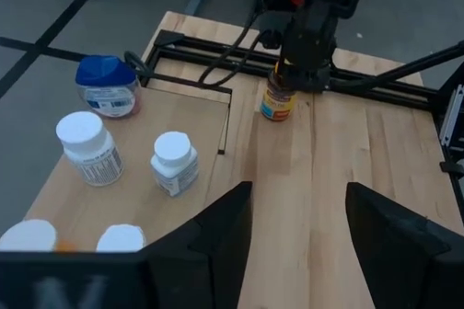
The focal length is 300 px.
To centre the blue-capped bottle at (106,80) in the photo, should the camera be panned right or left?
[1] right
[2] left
[2] left
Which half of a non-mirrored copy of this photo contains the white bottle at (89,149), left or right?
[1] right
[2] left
[2] left
